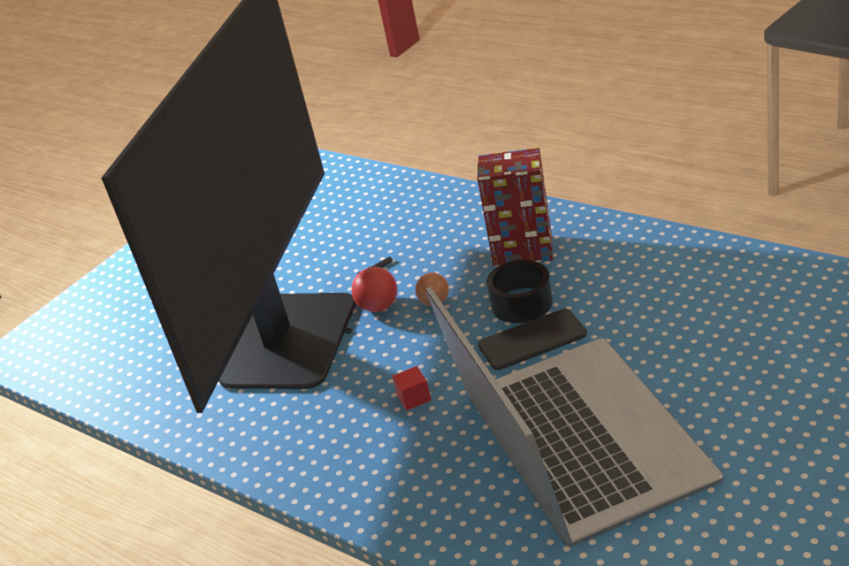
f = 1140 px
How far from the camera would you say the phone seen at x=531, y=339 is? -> About 1.64 metres.
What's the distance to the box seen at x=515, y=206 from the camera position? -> Approximately 1.74 metres.
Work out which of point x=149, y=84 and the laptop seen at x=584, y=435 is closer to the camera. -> The laptop seen at x=584, y=435 sits closer.
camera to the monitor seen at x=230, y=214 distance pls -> About 1.55 metres.
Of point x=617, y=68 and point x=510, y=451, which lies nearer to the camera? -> That's point x=510, y=451.
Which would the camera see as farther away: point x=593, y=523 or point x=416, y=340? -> point x=416, y=340
